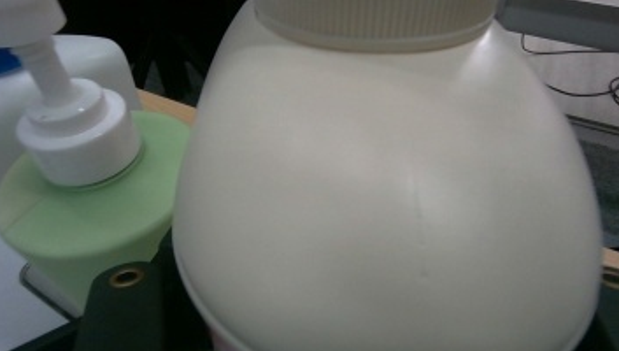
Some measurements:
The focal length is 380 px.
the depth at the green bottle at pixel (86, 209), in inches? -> 5.2 inches
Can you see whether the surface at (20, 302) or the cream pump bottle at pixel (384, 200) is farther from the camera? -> the surface at (20, 302)
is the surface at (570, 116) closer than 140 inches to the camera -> yes
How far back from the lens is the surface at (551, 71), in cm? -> 162.4 centimeters
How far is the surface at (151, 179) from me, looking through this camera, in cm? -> 14.1 centimeters
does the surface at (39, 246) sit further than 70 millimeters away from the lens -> yes
